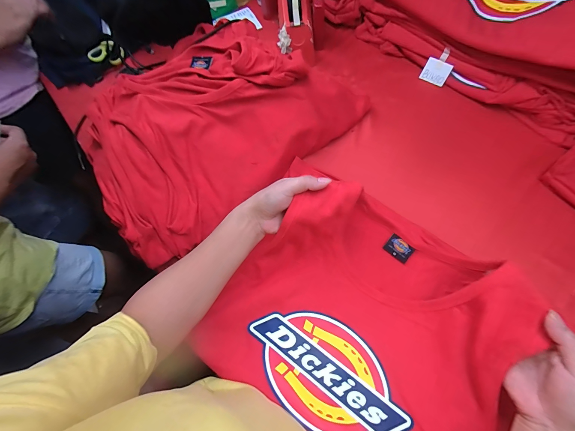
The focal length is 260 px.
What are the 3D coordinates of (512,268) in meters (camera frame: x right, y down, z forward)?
(0.255, 0.060, 0.292)

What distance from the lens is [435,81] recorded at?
1.832 ft

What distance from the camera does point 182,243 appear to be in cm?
42.7

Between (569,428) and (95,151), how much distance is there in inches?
29.74

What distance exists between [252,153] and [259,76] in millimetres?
128

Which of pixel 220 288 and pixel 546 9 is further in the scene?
pixel 546 9

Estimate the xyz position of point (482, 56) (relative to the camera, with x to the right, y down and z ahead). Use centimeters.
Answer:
(37.2, -30.4, 49.2)

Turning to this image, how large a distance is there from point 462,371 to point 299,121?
44.2 cm

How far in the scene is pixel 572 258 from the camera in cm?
39.7

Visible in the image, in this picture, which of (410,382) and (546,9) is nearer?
(410,382)

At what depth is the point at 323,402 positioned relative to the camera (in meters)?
0.346

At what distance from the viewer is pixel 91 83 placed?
650 millimetres

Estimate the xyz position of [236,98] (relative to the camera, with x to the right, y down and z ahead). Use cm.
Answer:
(-8.8, -20.0, 44.1)

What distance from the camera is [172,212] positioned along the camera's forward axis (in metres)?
0.422

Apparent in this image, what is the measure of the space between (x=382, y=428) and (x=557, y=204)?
1.458 feet

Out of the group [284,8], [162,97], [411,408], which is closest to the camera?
[411,408]

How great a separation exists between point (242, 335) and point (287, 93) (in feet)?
1.327

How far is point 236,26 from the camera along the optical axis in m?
0.515

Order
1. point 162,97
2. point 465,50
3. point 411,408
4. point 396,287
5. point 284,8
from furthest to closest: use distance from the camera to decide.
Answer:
point 284,8, point 465,50, point 162,97, point 396,287, point 411,408

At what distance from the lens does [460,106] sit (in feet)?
1.761

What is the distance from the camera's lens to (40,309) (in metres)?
0.528

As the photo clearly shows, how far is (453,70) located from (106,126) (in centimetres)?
68.1

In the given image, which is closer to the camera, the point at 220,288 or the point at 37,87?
the point at 220,288
